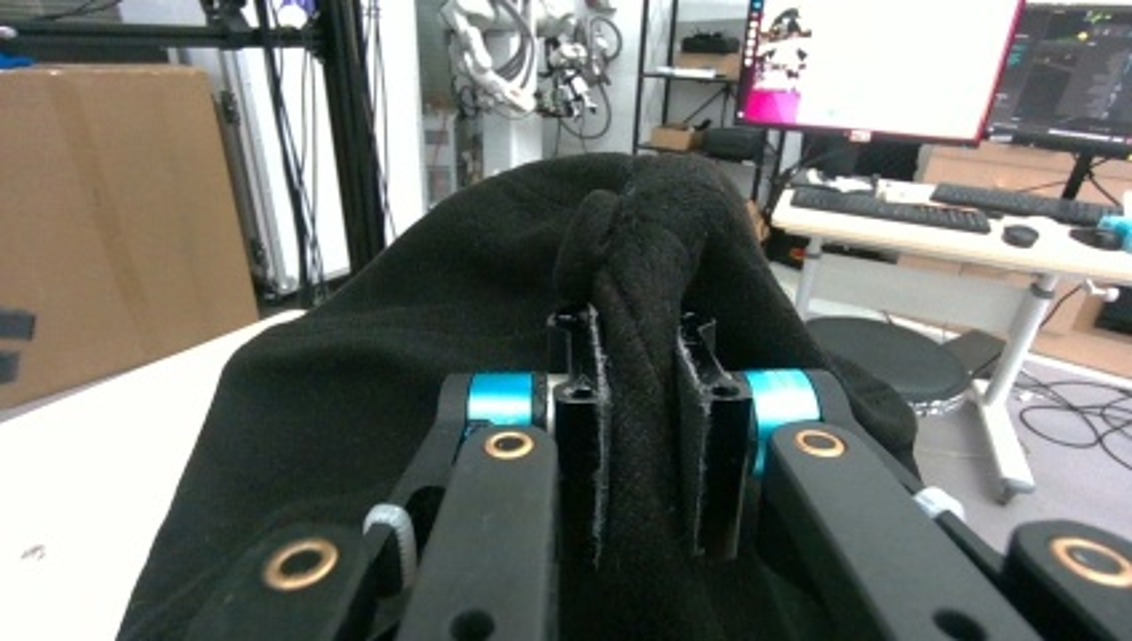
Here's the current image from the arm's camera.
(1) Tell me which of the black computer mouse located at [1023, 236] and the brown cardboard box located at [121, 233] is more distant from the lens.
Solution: The brown cardboard box
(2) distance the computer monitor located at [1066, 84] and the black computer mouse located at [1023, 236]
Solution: About 481 millimetres
